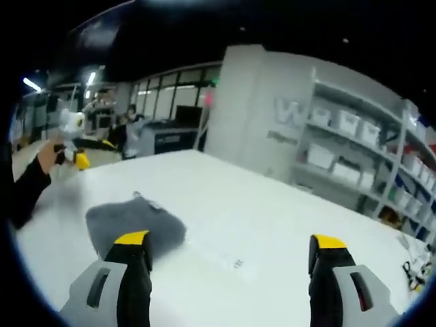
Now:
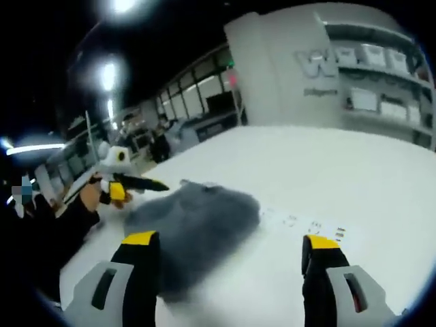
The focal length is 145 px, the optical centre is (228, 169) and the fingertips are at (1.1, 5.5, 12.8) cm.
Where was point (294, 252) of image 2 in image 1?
[202, 274]
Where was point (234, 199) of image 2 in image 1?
[171, 223]
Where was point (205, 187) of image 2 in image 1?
[152, 206]
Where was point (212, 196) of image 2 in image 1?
[156, 215]
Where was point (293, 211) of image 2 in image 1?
[212, 241]
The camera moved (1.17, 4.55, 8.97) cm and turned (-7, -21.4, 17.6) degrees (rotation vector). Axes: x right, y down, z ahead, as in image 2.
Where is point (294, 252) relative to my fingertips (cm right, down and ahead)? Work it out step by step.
In image 1: (202, 274)
Lens distortion: too large to triangulate
Estimated depth ≈ 15.4 cm
Right of the camera ≈ 8.8 cm
Down from the camera ≈ 10.9 cm
From the fingertips = (right, down, depth) - fingertips = (8.8, 10.9, 15.4) - (1.1, 5.5, 12.8) = (7.7, 5.4, 2.6) cm
Between the fingers? no
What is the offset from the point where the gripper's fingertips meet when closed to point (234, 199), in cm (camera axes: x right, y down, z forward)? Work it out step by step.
In image 1: (171, 223)
Lens distortion: small
Without the rotation = (171, 223) rotated by (7, 21.4, -17.6) degrees = (243, 207)
Disparity in x = 243 - 234 = 9 px, too small to triangulate
Estimated depth ≈ 20.4 cm
Right of the camera = (x - centre x) × depth / focal length = (234 - 228) × 20.4 / 145 = 0.8 cm
Down from the camera = (y - centre y) × depth / focal length = (199 - 169) × 20.4 / 145 = 4.2 cm
From the fingertips = (right, down, depth) - fingertips = (0.8, 4.2, 20.4) - (1.1, 5.5, 12.8) = (-0.3, -1.3, 7.6) cm
Between the fingers? no
